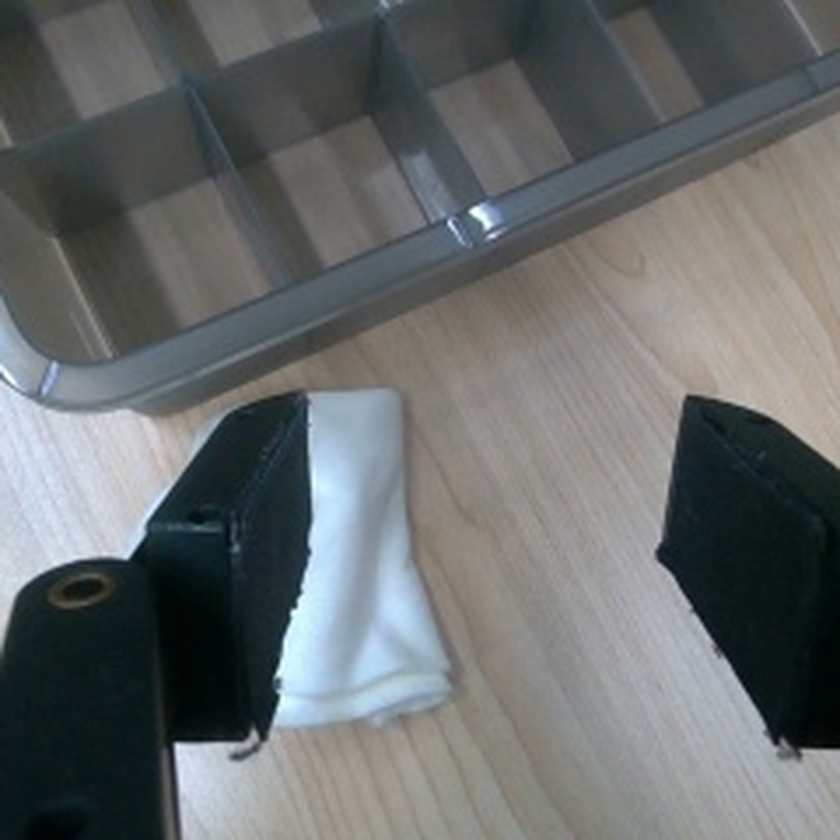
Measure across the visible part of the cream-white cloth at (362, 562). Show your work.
Physical span ≈ 8.8 cm
Edge pixels: (362, 393), (362, 719)
Apparent span = 719 − 393 = 326 px
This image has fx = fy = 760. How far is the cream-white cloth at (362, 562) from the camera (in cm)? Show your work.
Depth = focal length × physical span ÷ apparent span = 760 × 8.8 ÷ 326 = 20.5 cm
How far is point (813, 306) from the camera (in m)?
0.269
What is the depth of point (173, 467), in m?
0.231
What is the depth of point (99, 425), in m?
0.231
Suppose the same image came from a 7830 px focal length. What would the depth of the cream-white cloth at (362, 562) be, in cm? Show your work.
Depth = focal length × physical span ÷ apparent span = 7830 × 8.8 ÷ 326 = 211.4 cm
